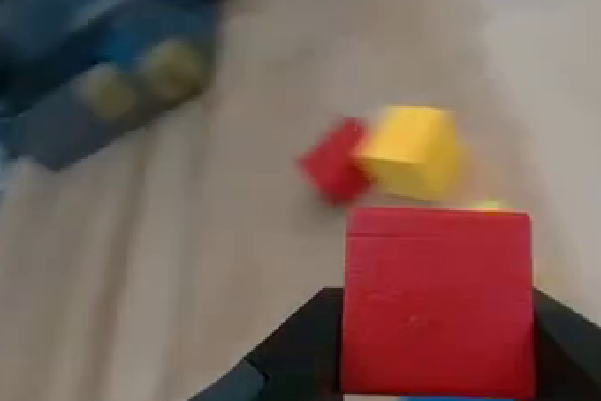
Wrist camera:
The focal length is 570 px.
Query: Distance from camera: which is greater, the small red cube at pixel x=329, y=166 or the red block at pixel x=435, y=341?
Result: The small red cube
